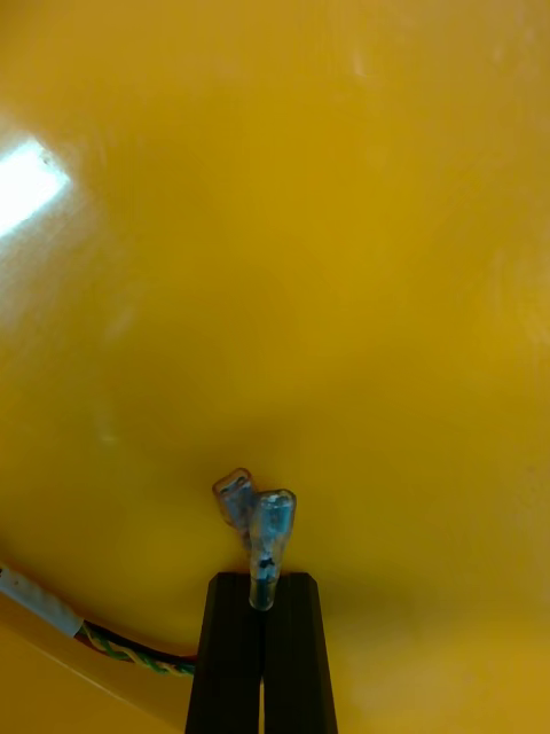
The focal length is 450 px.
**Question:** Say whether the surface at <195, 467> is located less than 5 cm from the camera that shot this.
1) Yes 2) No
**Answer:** 2) No

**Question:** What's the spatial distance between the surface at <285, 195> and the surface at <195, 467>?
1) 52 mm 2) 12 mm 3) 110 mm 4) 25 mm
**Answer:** 1) 52 mm

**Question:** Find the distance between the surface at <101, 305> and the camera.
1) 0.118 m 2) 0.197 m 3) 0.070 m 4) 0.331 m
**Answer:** 3) 0.070 m

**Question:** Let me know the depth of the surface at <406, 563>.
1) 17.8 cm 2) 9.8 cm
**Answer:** 2) 9.8 cm

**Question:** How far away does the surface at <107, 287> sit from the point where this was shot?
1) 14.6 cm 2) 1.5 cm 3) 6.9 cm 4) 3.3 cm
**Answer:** 3) 6.9 cm

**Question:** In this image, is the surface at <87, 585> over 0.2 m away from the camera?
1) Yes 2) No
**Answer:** 2) No

